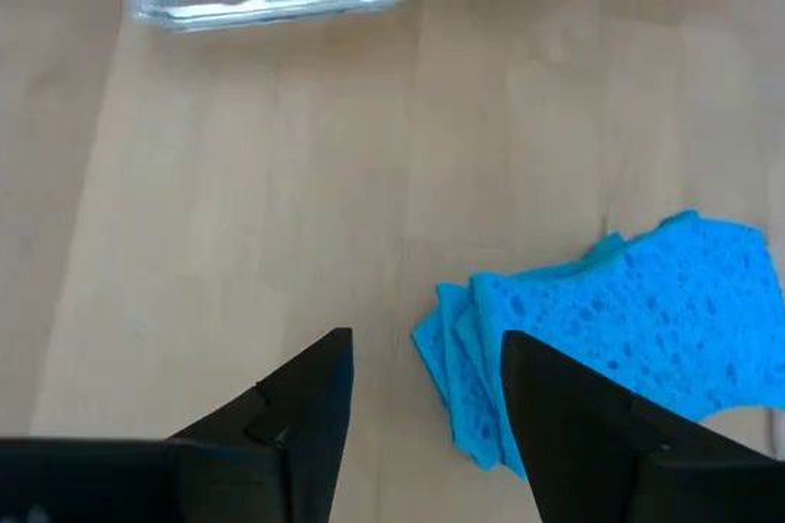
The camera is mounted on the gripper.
The sponge at (x=623, y=332) sideways from the fingers: how far? Measure in mm.
64 millimetres right
Estimate depth: the sponge at (x=623, y=332). Measure in mm.
about 142 millimetres
